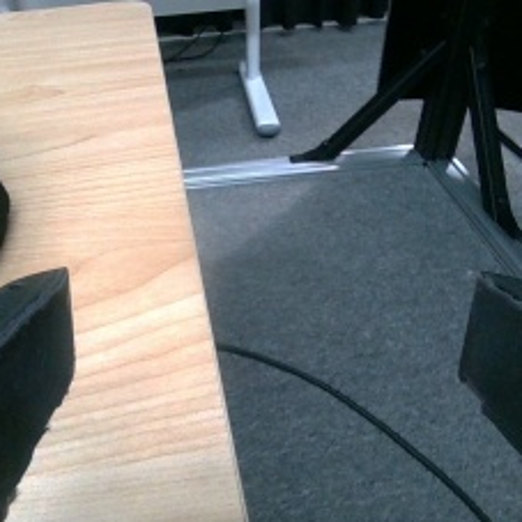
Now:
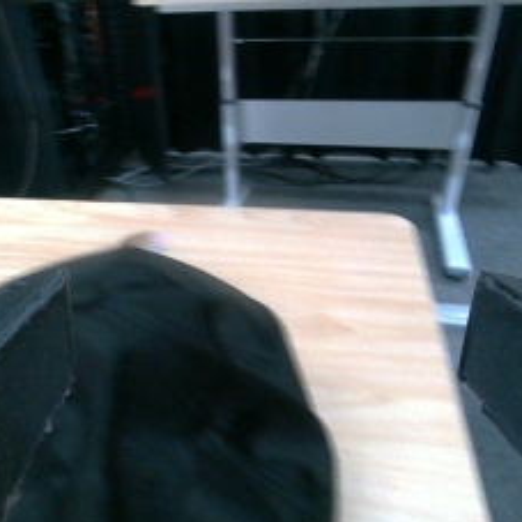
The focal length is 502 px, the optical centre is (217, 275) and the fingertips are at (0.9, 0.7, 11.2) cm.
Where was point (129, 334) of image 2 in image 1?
out of view
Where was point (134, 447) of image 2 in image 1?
out of view
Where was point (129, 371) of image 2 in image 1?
out of view
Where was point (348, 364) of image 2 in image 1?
[54, 118]
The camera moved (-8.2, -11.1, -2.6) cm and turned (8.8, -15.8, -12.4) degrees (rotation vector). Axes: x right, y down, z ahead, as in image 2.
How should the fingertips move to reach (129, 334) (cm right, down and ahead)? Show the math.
Match in image 1: out of view, so can't triangulate
Depth ~ 18.9 cm
Right of the camera = (x - centre x) * depth / focal length = (129 - 217) * 18.9 / 502 = -3.3 cm
Down from the camera = (y - centre y) * depth / focal length = (334 - 275) * 18.9 / 502 = 2.2 cm
Offset = (right, down, depth) - fingertips = (-3.3, 2.2, 18.9) - (0.9, 0.7, 11.2) = (-4.2, 1.5, 7.7) cm
If I closed now, would that point be between the fingertips? no
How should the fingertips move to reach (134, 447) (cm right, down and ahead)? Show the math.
Match in image 1: out of view, so can't triangulate
Depth ~ 18.4 cm
Right of the camera = (x - centre x) * depth / focal length = (134 - 217) * 18.4 / 502 = -3.0 cm
Down from the camera = (y - centre y) * depth / focal length = (447 - 275) * 18.4 / 502 = 6.3 cm
Offset = (right, down, depth) - fingertips = (-3.0, 6.3, 18.4) - (0.9, 0.7, 11.2) = (-3.9, 5.6, 7.2) cm
If I closed now, would that point be between the fingertips? no
